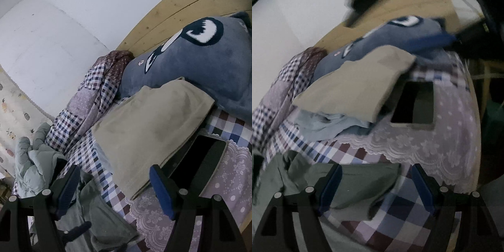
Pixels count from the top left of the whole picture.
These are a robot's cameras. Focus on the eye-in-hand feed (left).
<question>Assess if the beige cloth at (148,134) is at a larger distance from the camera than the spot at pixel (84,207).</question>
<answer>no</answer>
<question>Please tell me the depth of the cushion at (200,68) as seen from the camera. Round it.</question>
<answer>~23cm</answer>
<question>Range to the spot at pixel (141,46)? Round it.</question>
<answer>~81cm</answer>
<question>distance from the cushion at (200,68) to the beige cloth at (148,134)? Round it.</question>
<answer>~20cm</answer>
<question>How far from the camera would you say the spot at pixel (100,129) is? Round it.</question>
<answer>~42cm</answer>
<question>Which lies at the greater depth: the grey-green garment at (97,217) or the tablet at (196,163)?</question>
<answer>the grey-green garment</answer>
